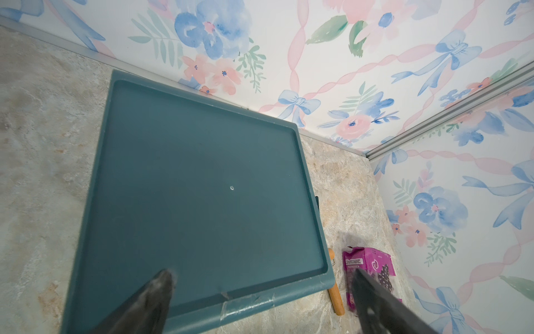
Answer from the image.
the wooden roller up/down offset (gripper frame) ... down by 35.0 centimeters
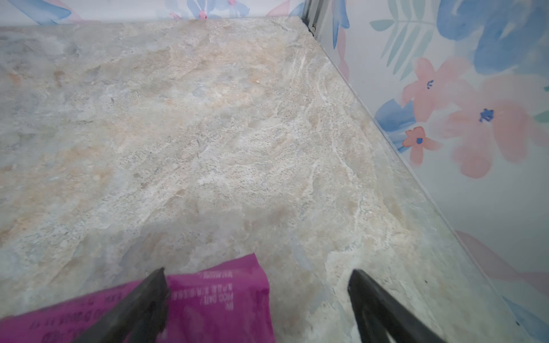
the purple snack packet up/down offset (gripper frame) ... down by 1.0 centimeters
